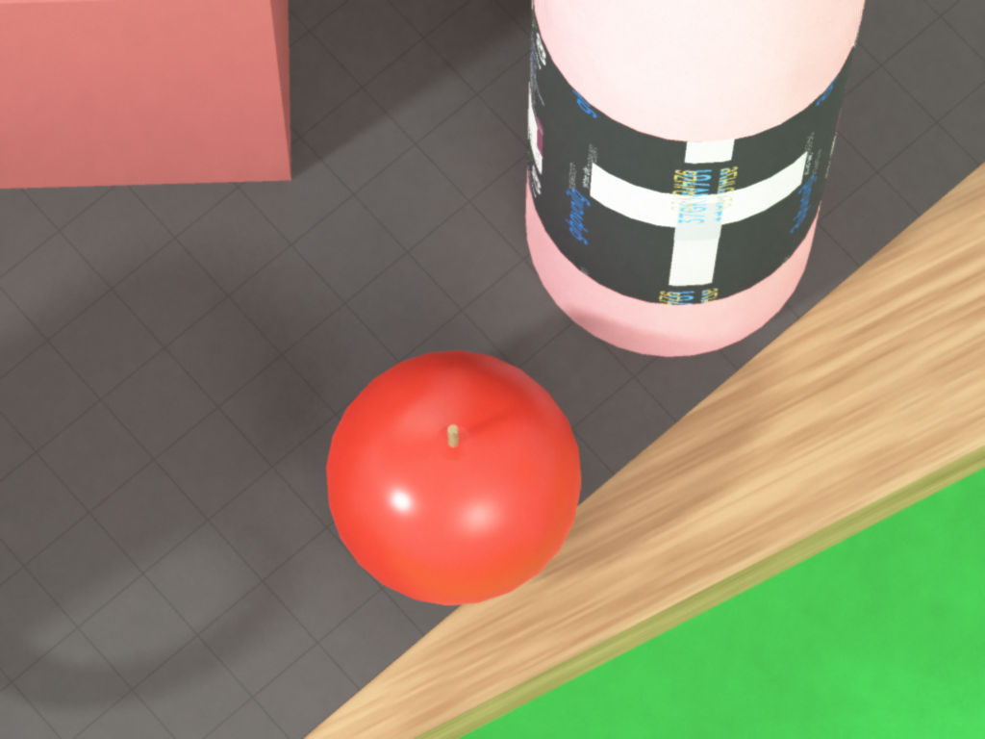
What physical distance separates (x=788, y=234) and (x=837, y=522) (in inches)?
3.50

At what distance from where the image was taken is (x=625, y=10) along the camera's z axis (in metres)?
0.895

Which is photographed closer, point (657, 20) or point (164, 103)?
point (657, 20)

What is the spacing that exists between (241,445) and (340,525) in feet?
0.179

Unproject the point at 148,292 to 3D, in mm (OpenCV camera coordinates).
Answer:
(-90, -20, 1084)

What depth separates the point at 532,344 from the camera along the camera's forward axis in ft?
3.543

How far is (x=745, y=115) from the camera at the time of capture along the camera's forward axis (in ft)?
3.037

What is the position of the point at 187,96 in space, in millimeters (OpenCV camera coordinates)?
(-77, -69, 1038)

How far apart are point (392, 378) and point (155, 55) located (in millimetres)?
99

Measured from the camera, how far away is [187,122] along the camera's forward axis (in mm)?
1054

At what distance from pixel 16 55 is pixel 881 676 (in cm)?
75.1

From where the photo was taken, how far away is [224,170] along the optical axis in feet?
3.565

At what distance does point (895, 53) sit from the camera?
1.107 meters

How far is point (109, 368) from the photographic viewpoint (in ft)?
3.535

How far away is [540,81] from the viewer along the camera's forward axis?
970 millimetres

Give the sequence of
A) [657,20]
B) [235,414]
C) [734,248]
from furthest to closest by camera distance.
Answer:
[235,414] > [734,248] > [657,20]

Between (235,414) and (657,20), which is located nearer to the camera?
(657,20)

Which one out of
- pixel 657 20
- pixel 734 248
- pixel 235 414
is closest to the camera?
pixel 657 20

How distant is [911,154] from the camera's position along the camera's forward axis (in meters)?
1.098

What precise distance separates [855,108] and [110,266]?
203mm

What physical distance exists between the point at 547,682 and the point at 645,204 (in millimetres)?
152

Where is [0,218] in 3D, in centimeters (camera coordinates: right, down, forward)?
(-13.0, -4.0, 109.1)
